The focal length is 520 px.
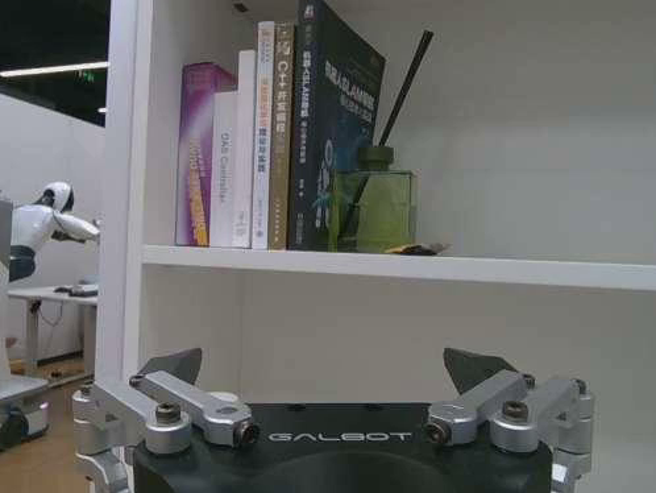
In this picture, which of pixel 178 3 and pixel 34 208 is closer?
pixel 178 3

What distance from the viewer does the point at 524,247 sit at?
63.0cm

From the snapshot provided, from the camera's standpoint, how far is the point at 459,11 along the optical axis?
2.136ft

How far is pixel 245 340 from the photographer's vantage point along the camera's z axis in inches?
28.58

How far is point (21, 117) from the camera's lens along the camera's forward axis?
3.861 meters

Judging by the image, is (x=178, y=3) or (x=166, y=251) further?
(x=178, y=3)

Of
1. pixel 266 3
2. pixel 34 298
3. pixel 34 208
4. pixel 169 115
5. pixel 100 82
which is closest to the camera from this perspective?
pixel 169 115

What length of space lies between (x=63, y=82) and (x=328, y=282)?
7.131m

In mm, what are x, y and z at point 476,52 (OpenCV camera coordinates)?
(182, -240, 646)

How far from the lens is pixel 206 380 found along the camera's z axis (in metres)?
0.642

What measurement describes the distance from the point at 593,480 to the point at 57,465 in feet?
8.008

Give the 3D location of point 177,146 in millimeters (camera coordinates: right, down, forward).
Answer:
(-166, -109, 556)

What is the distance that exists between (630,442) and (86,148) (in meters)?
4.721

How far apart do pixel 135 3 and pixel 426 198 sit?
543 millimetres

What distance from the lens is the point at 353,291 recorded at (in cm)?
68.5

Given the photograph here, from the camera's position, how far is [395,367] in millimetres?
671

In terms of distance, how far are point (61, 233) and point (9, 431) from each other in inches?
41.49

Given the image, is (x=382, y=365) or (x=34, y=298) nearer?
(x=382, y=365)

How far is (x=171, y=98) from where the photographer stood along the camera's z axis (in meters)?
0.545

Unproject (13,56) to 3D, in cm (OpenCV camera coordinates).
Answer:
(-416.6, -252.6, 653.1)

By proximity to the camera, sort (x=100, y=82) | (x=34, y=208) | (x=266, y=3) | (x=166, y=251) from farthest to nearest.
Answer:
(x=100, y=82) → (x=34, y=208) → (x=266, y=3) → (x=166, y=251)

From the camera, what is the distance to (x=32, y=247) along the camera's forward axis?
8.840 ft

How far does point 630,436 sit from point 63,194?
3.019 m
